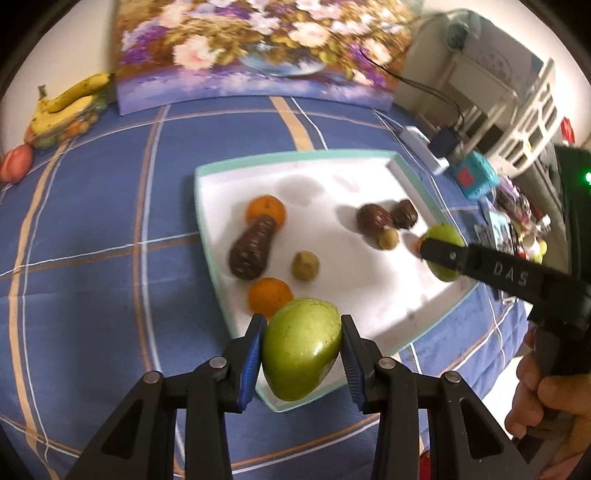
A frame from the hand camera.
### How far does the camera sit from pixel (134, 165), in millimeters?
211 mm.

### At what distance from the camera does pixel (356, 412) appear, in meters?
0.161 m.

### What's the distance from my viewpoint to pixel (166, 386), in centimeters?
6.3 cm.

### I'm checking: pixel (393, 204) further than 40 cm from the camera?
No.

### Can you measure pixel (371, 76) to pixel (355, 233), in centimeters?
39.1 cm.

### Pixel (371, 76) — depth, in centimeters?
34.9 cm.

